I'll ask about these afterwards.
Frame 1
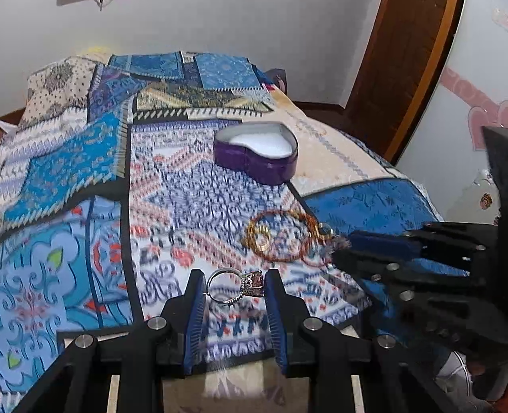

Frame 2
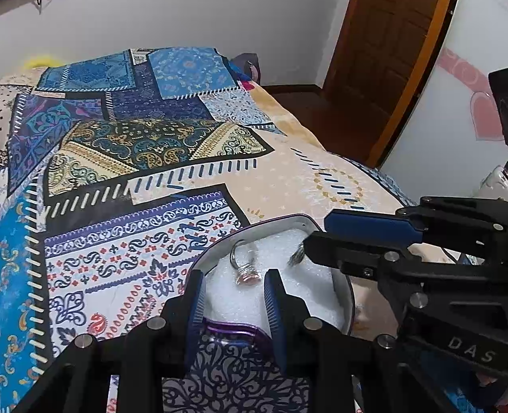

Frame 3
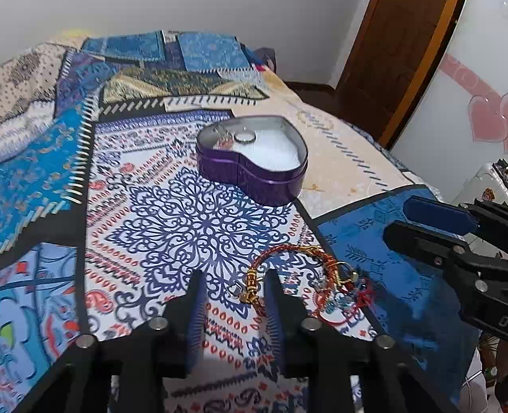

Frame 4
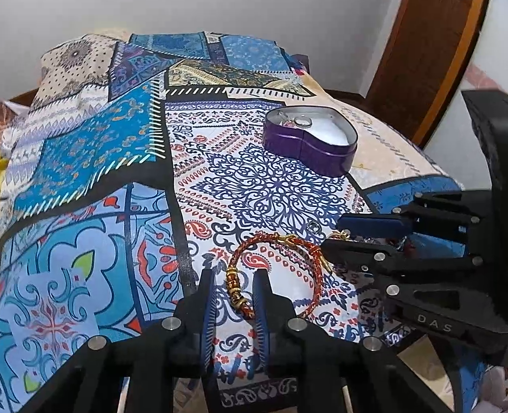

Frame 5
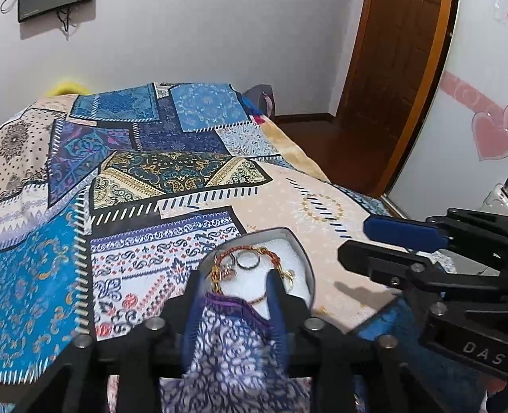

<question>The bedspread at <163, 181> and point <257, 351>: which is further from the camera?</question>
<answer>That's the bedspread at <163, 181>.</answer>
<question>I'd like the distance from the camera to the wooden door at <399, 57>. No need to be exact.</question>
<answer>I'd estimate 131 cm.</answer>
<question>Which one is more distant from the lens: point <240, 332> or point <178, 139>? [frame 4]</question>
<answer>Point <178, 139>, by depth.</answer>
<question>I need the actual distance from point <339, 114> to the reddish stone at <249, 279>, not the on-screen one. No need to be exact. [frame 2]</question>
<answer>Approximately 203 cm.</answer>
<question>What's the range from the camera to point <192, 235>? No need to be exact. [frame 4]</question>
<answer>The camera is 14 cm from point <192, 235>.</answer>
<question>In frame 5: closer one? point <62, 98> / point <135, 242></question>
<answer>Point <135, 242>.</answer>
